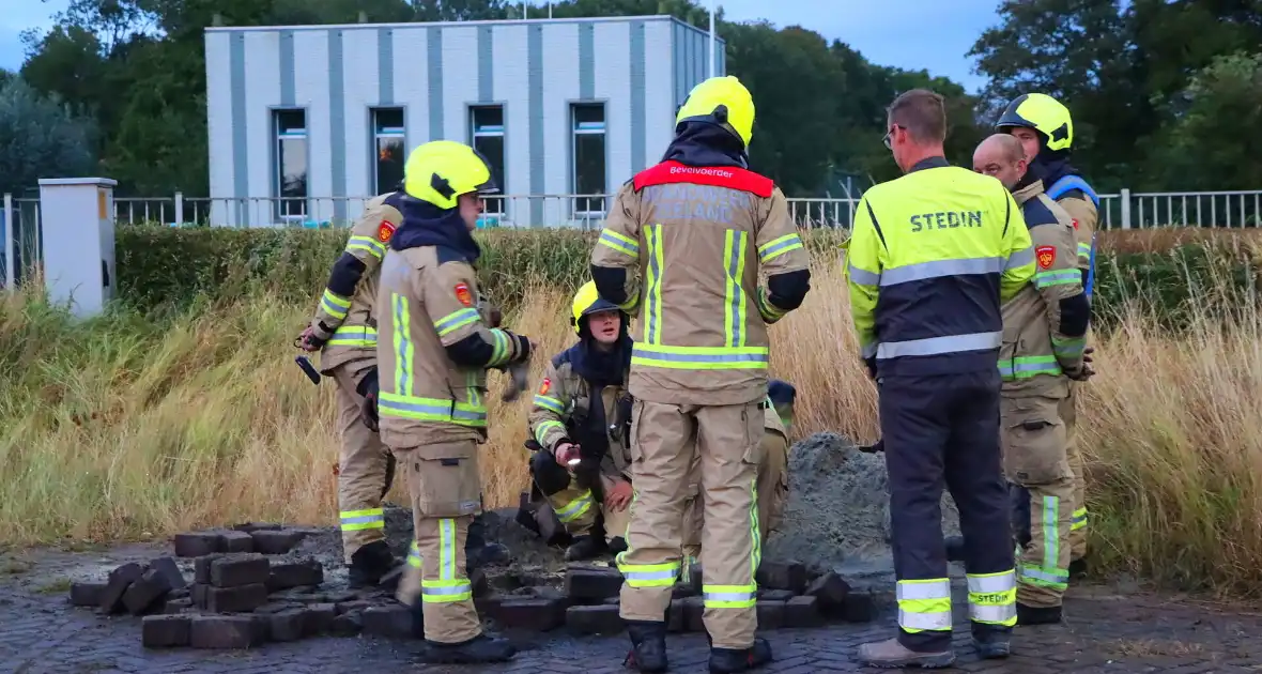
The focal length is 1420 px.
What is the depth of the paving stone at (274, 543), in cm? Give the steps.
Opposite edges: (252, 538), (303, 538)
Real span ≈ 25.6 cm
Span in pixels = 303 - 252 = 51 px
Distance = focal length × real span / span in pixels = 1420 × 25.6 / 51 = 712.8 cm
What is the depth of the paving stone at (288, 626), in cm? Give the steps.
Opposite edges: (269, 625), (306, 625)
Real span ≈ 14.8 cm
Span in pixels = 306 - 269 = 37 px
Distance = focal length × real span / span in pixels = 1420 × 14.8 / 37 = 568.0 cm
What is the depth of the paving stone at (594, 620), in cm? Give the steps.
Opposite edges: (564, 620), (622, 620)
Real span ≈ 23.2 cm
Span in pixels = 622 - 564 = 58 px
Distance = focal length × real span / span in pixels = 1420 × 23.2 / 58 = 568.0 cm
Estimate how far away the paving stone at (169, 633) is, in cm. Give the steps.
Opposite edges: (141, 630), (190, 630)
Real span ≈ 19.5 cm
Span in pixels = 190 - 141 = 49 px
Distance = focal length × real span / span in pixels = 1420 × 19.5 / 49 = 565.1 cm
